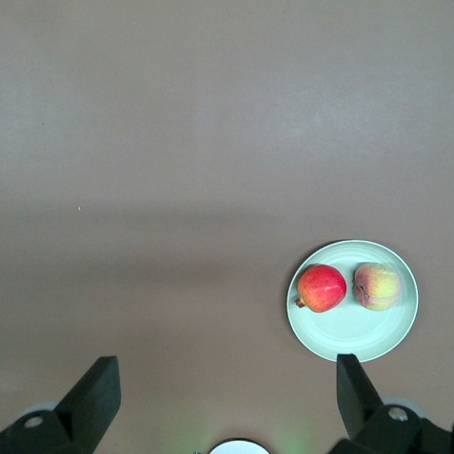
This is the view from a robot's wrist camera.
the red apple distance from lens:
55.8cm
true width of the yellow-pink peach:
7.5cm
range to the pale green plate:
65.3cm
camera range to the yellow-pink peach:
56.8cm
